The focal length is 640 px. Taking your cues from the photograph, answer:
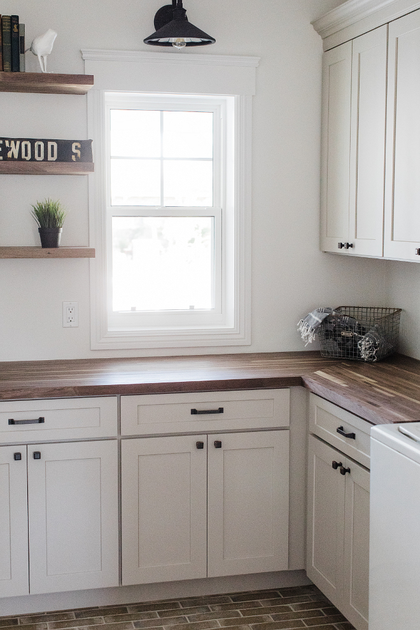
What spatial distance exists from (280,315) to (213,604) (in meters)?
1.33

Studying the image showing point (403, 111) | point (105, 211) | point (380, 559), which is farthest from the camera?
point (105, 211)

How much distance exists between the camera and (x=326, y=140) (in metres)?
3.03

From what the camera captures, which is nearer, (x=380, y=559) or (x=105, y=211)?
(x=380, y=559)

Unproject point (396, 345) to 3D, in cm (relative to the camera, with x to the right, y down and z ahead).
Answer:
(88, 15, 304)

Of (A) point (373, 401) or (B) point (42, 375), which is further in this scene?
(B) point (42, 375)

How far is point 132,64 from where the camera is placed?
9.36ft

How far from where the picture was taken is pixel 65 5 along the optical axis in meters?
2.79

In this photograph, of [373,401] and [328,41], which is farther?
[328,41]

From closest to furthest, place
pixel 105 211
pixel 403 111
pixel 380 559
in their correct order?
1. pixel 380 559
2. pixel 403 111
3. pixel 105 211

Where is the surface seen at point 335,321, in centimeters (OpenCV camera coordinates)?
(57, 3, 292)

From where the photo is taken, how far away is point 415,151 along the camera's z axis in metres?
2.36

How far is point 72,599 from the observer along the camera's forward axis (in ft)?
8.61

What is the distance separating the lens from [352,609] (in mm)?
2260

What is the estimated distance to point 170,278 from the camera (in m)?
3.15

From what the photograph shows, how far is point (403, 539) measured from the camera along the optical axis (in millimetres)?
1730

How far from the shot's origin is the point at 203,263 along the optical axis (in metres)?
3.18

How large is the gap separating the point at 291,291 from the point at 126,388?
42.0 inches

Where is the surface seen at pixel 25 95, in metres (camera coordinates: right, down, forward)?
(-0.80, -0.95, 2.78)

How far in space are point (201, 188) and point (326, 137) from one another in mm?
640

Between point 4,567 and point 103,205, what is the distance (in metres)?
1.56

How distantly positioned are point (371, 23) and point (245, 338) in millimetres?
1466

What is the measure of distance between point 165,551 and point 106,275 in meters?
1.23
